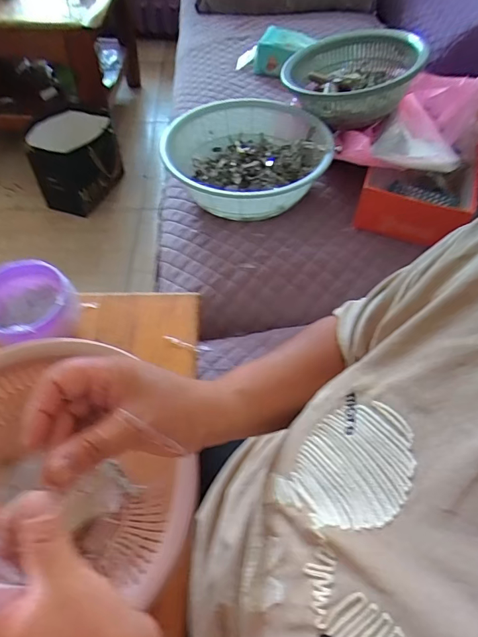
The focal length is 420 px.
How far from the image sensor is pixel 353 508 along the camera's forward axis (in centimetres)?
25.2

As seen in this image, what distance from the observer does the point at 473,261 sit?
250 mm

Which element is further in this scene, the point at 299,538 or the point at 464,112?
the point at 464,112

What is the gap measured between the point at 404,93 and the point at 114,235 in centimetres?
103.0

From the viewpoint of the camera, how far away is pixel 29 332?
48.6 cm

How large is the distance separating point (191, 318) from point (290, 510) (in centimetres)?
36.0

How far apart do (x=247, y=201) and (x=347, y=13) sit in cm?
92.7

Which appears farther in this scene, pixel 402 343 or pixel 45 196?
pixel 45 196

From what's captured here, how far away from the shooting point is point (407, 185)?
825 mm

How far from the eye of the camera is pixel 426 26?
111.6 centimetres

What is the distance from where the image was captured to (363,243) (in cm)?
78.5

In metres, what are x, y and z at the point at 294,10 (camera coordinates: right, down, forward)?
(0.171, -0.951, 1.295)

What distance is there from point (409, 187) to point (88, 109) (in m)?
1.119

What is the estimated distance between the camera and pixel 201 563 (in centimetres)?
42.2

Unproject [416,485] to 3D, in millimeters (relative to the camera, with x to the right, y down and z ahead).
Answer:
(97, 91, 228)

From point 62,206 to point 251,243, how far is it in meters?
0.983

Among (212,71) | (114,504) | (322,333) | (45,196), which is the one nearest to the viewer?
(322,333)

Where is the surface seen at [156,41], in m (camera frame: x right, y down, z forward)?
(-0.416, -1.399, 2.114)

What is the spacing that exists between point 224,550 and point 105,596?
7.75 inches

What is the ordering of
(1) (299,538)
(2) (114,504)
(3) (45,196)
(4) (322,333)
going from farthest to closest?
(3) (45,196)
(2) (114,504)
(4) (322,333)
(1) (299,538)

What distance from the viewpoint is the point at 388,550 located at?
22.2cm

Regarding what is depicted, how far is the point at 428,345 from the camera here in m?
0.256

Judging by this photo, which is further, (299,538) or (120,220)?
(120,220)
